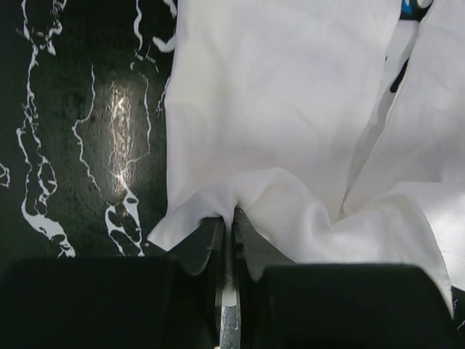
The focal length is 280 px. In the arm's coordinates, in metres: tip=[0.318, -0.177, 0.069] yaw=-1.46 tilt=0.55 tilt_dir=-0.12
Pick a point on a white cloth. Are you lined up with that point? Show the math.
White cloth: pixel (275, 83)
Spot straight below the gripper: (221, 182)
Gap right in the picture ~ 0.034 m
Gap up in the picture ~ 0.066 m
Picture right, in the arm's axes = (cos(yaw), sin(yaw)) = (cos(-1.46), sin(-1.46)) = (0.111, -0.994)
Picture up, in the arm's axes = (-sin(yaw), cos(yaw)) = (0.994, 0.111)
Move = gap right * picture right + gap up * picture up = 0.034 * (0.111, -0.994) + 0.066 * (0.994, 0.111) = (0.069, -0.026) m
Goal = tip + move = (0.318, -0.177) + (0.069, -0.026) = (0.387, -0.203) m
Length of the move = sqrt(0.069**2 + (-0.026)**2) = 0.074 m
Lined up (within 0.02 m)? 0.074 >= 0.02, so no
